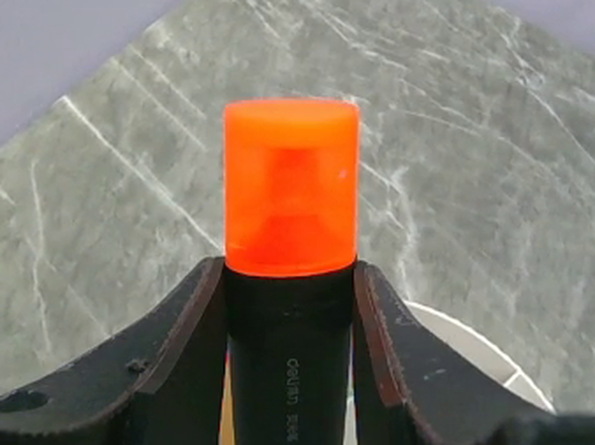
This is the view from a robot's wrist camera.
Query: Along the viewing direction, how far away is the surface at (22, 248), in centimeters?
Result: 34.7 centimeters.
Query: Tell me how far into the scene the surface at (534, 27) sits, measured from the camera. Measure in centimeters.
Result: 58.5 centimeters.
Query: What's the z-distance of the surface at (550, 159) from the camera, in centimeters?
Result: 48.7 centimeters.
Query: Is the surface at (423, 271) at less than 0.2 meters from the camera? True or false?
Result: False.
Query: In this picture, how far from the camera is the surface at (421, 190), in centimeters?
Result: 43.7 centimeters.
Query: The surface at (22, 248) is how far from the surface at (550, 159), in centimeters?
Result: 35.2 centimeters.
